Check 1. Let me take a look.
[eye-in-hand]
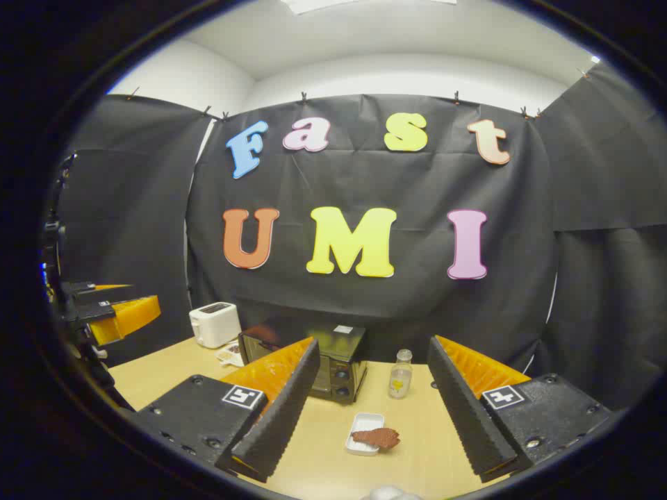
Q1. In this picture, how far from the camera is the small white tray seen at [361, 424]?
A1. 34.6 cm

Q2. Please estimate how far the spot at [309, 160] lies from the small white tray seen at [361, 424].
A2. 110.1 cm

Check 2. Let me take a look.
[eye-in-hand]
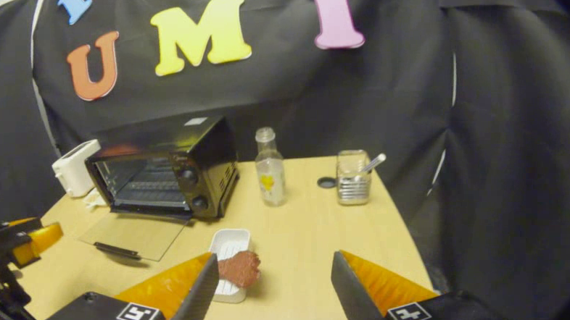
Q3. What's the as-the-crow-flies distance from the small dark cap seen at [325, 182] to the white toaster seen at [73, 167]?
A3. 85.5 cm

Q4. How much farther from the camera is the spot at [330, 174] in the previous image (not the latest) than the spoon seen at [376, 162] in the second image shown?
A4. 52.0 cm

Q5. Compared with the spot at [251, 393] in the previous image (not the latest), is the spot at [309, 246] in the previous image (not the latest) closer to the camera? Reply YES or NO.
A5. NO

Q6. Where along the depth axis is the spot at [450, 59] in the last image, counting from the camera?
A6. 65.6 cm

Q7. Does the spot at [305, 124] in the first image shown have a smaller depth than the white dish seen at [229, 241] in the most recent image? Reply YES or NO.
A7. NO

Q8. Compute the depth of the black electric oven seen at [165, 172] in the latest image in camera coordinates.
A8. 60.3 cm

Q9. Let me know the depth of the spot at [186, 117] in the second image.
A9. 79.0 cm

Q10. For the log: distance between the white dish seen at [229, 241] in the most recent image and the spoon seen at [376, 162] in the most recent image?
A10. 31.5 cm

